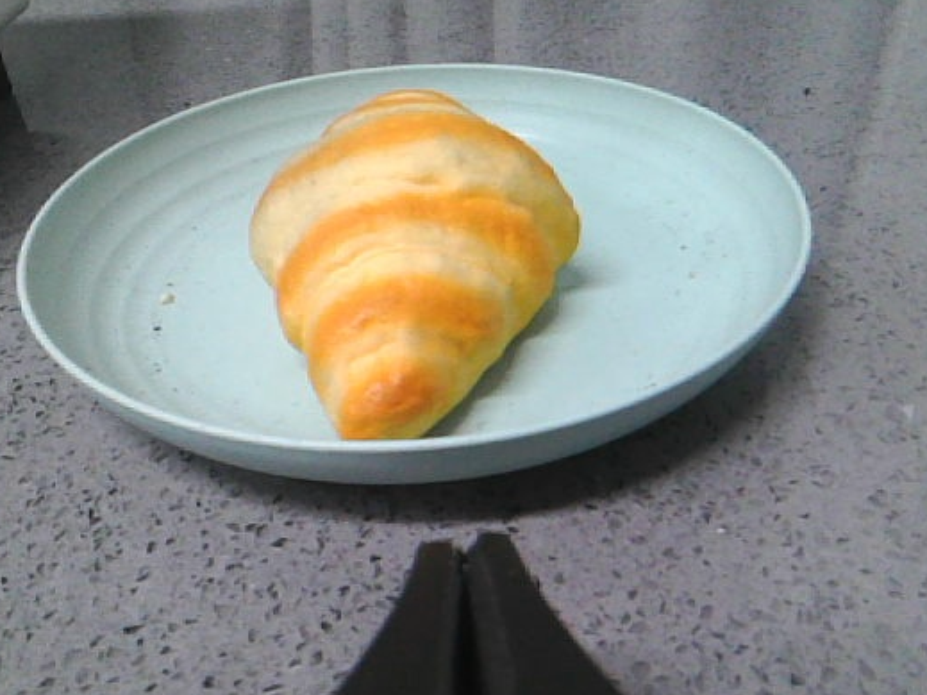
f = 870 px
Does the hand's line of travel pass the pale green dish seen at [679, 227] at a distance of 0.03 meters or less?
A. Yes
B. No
B. No

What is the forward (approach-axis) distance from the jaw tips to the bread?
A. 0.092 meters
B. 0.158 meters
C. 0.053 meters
A. 0.092 meters

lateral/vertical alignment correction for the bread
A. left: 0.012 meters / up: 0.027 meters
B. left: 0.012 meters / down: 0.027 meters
A. left: 0.012 meters / up: 0.027 meters

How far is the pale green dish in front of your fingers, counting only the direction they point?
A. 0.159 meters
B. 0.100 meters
A. 0.159 meters

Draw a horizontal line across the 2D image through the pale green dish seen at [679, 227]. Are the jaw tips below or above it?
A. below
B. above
A. below

